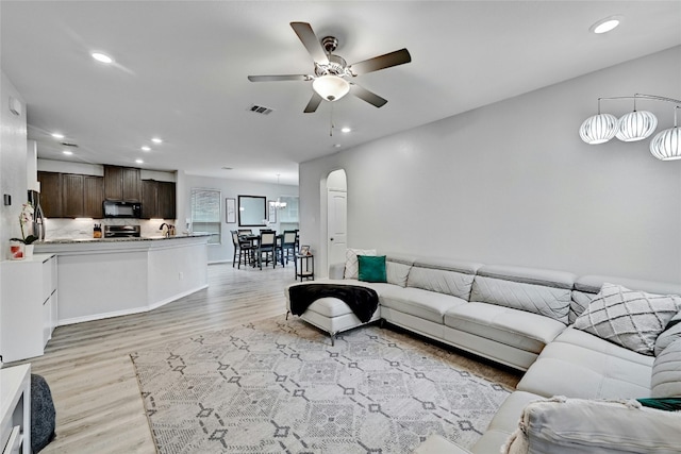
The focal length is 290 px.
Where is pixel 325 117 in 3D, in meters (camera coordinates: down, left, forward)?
(-1.46, 0.21, 3.89)

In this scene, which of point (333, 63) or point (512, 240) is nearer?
point (333, 63)

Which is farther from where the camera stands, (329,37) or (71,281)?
(71,281)

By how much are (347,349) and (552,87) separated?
3.44 m

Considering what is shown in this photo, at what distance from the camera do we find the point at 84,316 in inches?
156

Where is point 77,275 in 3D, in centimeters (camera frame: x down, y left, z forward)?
(65, 352, 389)

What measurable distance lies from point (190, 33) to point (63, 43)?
1.05 meters

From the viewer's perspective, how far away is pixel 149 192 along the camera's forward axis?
7492mm

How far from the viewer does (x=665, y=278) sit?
2400 mm

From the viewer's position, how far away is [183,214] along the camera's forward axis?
796 cm

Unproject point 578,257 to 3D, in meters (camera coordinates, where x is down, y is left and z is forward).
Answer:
(0.30, -2.31, 2.83)

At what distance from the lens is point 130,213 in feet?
23.8

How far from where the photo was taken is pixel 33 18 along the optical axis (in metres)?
1.98

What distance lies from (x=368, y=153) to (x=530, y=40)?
3.02 meters

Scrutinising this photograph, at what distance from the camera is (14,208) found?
305 cm

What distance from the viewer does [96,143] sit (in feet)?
16.7

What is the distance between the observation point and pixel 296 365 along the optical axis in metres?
2.76

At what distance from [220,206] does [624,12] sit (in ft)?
30.9

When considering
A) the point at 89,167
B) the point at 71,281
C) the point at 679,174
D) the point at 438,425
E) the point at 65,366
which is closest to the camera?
the point at 438,425

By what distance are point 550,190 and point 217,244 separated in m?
8.86

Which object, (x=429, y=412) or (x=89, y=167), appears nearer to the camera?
(x=429, y=412)

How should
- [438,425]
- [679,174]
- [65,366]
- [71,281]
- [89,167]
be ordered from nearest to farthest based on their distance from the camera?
1. [438,425]
2. [679,174]
3. [65,366]
4. [71,281]
5. [89,167]

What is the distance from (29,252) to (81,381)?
61.6 inches
